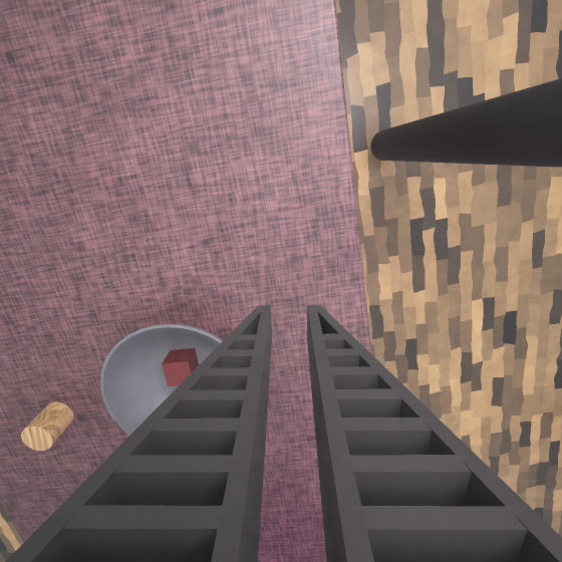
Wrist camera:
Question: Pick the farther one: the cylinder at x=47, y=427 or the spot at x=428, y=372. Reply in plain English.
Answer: The spot at x=428, y=372, by depth.

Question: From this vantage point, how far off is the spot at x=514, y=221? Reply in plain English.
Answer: That's 1157 mm.

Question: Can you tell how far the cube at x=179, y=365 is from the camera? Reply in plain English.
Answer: Approximately 384 mm.

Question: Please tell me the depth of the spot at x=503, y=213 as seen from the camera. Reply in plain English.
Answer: About 1149 mm from the camera.

